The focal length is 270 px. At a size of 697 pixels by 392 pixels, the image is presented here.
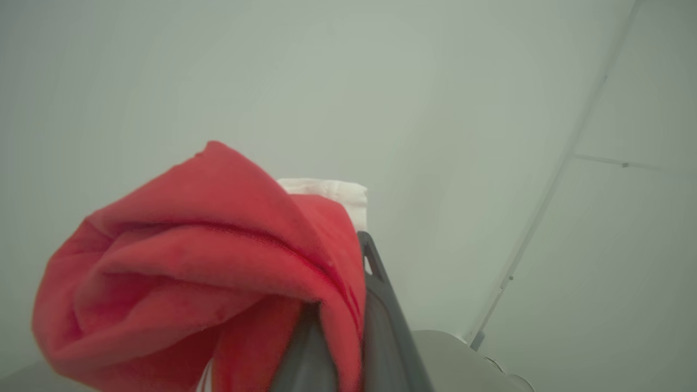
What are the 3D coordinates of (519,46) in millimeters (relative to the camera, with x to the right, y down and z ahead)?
(392, -341, 579)

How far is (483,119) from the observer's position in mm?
620

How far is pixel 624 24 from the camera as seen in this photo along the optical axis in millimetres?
656

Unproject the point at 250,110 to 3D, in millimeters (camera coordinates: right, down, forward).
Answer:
(-166, -153, 463)

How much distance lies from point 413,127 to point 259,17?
1.152 ft

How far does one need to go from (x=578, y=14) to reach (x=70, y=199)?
1.129 metres

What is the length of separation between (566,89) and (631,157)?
25.5cm

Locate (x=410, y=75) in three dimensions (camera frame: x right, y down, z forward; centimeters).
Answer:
(13.0, -24.5, 52.6)

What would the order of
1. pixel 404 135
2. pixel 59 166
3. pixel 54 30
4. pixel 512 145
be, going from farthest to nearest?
pixel 512 145, pixel 404 135, pixel 59 166, pixel 54 30

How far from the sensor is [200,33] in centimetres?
40.2

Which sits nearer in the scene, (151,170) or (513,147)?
(151,170)

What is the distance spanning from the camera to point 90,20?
1.132 ft

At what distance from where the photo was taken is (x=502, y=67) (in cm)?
58.1

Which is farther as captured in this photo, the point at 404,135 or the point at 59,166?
the point at 404,135

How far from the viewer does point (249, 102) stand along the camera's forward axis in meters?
0.458

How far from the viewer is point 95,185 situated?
42.6 cm

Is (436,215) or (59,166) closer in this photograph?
(59,166)

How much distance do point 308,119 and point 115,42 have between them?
0.303m

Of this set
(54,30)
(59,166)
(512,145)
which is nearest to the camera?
(54,30)

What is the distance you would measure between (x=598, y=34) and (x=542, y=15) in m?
0.227

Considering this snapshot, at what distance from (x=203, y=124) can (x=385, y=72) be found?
0.346 metres

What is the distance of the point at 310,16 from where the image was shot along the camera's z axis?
1.439ft

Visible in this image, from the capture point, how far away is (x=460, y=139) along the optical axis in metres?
0.621
